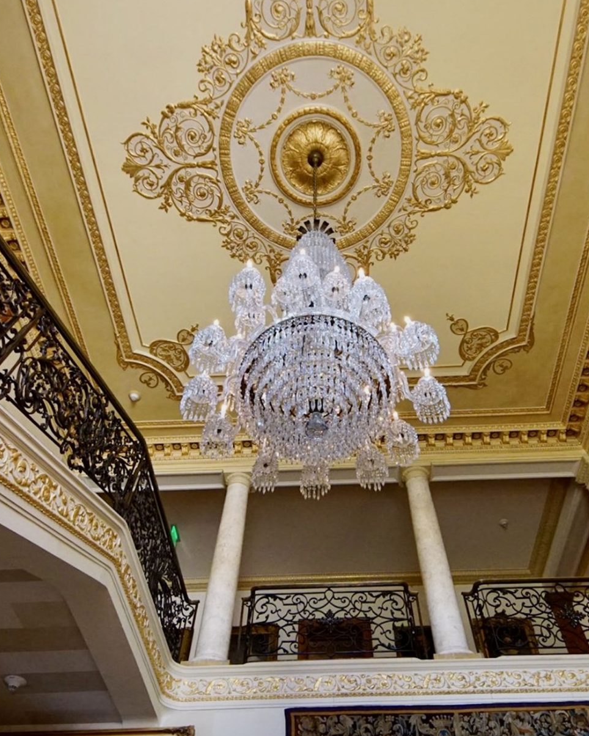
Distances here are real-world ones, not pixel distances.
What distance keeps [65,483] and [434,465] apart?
4.72 metres

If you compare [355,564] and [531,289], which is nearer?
[531,289]

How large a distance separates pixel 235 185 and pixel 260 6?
1420 mm

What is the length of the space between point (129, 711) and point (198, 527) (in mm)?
3766

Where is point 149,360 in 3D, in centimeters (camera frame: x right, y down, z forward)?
(-165, -7, 632)

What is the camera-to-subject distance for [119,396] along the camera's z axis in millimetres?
6569

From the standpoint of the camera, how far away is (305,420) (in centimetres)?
358

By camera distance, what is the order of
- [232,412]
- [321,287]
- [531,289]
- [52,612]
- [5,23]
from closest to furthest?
1. [52,612]
2. [321,287]
3. [5,23]
4. [531,289]
5. [232,412]

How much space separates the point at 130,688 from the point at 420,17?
5403 mm

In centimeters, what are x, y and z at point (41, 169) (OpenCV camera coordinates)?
(-227, -177, 516)

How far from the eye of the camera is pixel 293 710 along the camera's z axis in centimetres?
363

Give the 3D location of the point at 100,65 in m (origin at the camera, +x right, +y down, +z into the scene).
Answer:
(-1.59, -2.48, 4.77)

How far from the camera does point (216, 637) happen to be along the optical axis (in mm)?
4393

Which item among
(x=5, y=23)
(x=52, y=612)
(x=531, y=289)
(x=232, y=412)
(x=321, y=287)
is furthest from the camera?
(x=232, y=412)

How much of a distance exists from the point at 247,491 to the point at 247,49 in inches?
168

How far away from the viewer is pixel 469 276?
5722 millimetres

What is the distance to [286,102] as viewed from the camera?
5.03m

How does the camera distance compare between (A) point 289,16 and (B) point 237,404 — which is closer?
(B) point 237,404

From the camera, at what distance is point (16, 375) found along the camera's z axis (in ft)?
8.48

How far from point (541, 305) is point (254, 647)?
497 centimetres

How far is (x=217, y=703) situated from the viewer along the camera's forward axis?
3.80 metres

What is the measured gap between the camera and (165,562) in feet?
14.1

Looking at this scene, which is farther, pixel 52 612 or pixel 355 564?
pixel 355 564
